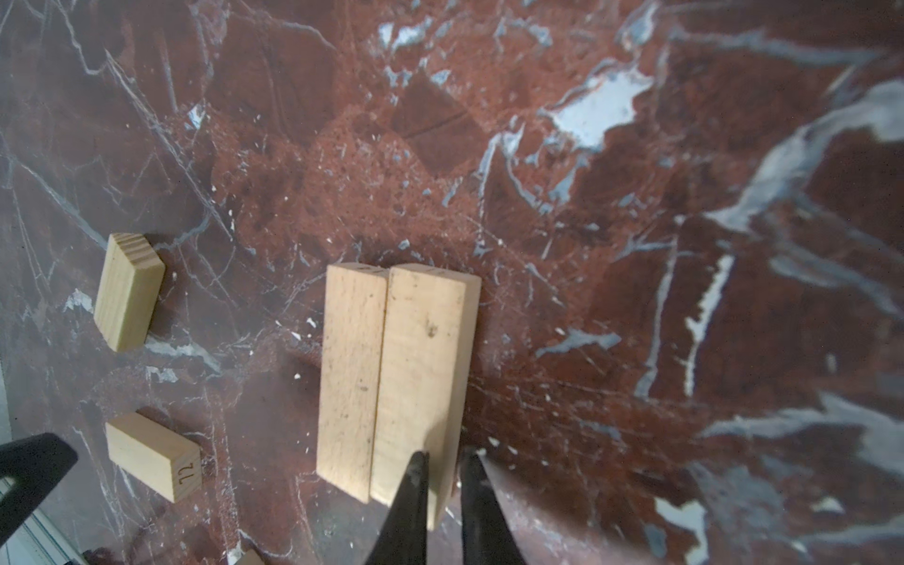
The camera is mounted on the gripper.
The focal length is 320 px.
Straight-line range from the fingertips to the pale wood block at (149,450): 187 millimetres.
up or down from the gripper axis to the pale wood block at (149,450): Down.
